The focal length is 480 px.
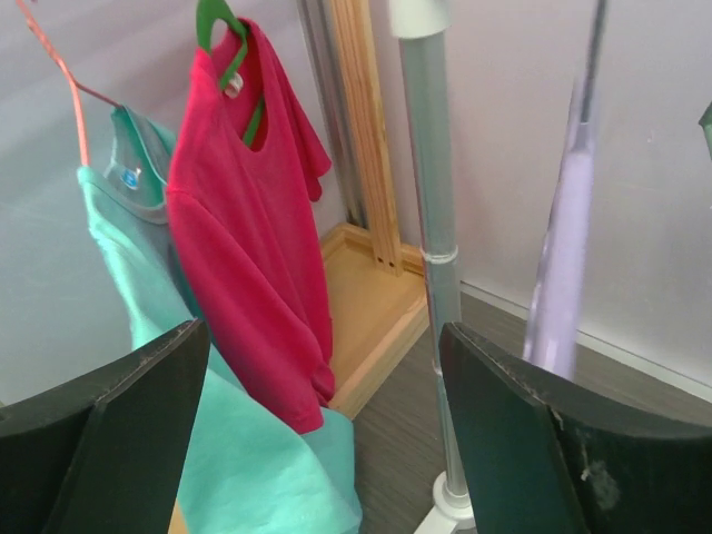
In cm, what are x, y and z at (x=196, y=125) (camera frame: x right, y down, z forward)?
(-11.4, -10.1, 33.9)

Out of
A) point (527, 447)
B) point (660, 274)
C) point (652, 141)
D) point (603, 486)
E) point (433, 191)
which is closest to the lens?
point (603, 486)

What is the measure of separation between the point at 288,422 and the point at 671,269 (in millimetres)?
451

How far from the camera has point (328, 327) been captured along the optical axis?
0.634 m

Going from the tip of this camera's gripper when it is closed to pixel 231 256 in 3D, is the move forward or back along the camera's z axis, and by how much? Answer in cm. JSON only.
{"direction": "forward", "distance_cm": 18.9}

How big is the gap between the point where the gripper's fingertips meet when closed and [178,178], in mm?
205

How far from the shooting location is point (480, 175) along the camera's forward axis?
641 millimetres

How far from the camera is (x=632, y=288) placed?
59.4 centimetres

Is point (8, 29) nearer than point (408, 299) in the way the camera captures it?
Yes

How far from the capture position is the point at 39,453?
0.061m

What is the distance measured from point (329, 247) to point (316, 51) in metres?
0.321

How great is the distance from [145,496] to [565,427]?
3.23 inches

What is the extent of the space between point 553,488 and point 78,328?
2.007 feet

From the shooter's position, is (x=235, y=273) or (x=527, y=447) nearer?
(x=527, y=447)

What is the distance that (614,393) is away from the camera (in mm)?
603

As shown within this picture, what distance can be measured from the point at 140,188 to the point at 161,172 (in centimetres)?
6.3

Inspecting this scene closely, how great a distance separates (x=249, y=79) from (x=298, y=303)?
0.240 m

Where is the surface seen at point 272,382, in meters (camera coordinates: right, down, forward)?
(-0.066, 0.090, 0.373)

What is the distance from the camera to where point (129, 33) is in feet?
1.611

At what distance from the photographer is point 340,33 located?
563 mm

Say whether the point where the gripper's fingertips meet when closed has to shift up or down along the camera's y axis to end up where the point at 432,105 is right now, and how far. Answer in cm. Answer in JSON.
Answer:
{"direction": "up", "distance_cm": 9.5}

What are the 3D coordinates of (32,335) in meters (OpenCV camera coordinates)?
(-0.367, 0.078, 0.523)

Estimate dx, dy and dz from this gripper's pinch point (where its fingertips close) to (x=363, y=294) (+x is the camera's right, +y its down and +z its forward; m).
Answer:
(0.022, 0.024, 0.636)

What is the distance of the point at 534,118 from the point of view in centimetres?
54.6

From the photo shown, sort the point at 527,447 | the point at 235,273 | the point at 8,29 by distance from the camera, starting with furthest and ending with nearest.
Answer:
the point at 8,29, the point at 235,273, the point at 527,447

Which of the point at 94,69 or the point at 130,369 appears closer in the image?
the point at 130,369

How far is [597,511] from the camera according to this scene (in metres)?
0.065
